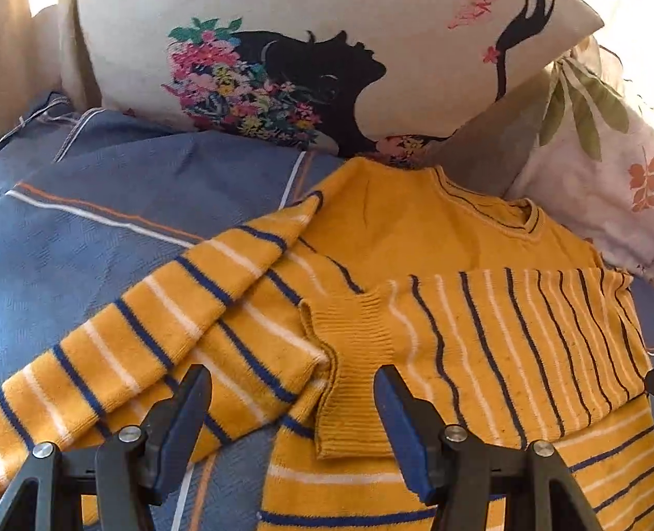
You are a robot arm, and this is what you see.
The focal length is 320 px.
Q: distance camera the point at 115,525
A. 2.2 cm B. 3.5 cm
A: B.
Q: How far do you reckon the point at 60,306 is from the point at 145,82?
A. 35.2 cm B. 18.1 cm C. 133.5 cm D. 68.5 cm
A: B.
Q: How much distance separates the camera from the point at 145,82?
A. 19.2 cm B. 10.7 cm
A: A.
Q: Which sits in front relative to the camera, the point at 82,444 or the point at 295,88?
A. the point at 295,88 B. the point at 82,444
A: B.
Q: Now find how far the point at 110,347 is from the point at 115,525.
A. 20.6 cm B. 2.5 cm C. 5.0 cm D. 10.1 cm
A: D.
